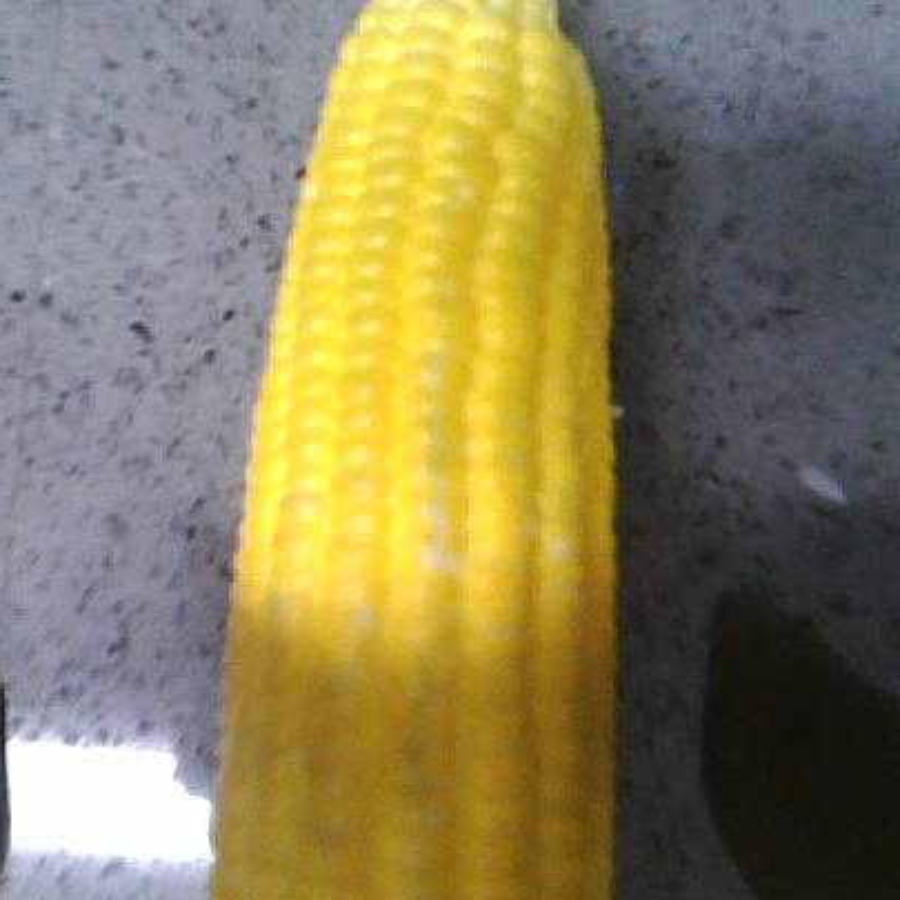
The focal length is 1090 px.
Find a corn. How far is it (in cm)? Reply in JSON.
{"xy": [416, 816], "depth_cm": 11.4}
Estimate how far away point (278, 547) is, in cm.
12.8
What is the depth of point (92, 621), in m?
0.173
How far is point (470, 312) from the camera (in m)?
0.126
